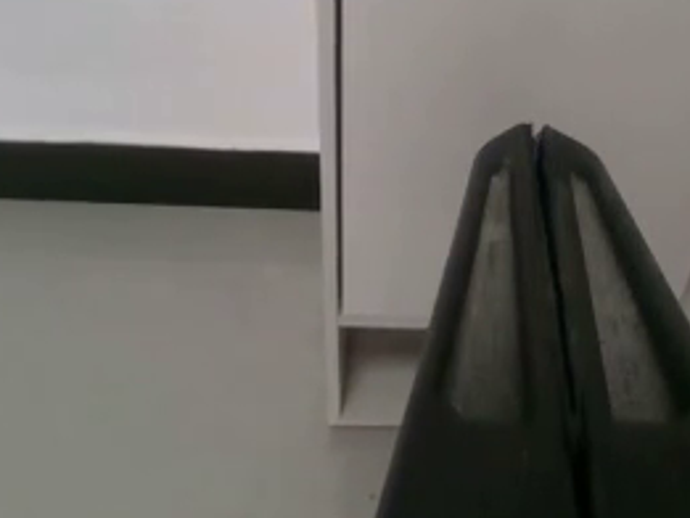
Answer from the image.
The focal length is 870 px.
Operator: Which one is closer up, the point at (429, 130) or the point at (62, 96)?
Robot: the point at (429, 130)
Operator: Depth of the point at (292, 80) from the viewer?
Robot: 70.4 centimeters
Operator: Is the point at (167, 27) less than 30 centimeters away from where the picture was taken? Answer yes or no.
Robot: no
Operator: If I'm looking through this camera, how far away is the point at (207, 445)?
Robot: 64.1 centimeters
